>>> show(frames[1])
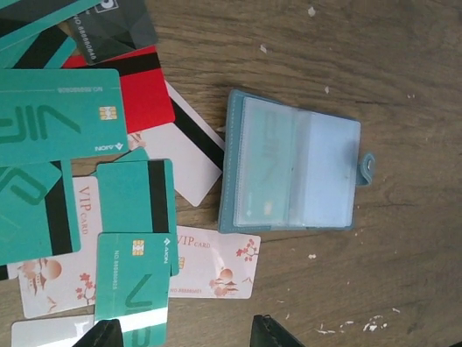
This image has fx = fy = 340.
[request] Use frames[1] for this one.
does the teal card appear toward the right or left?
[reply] Left
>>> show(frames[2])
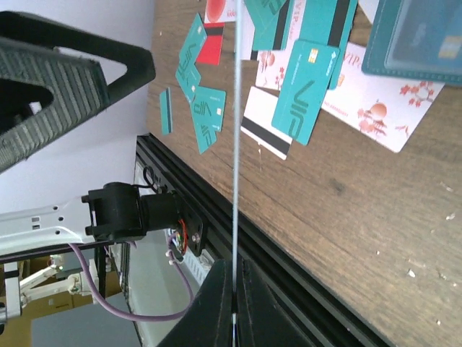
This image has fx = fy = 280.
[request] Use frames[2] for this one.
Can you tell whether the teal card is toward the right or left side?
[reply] Right
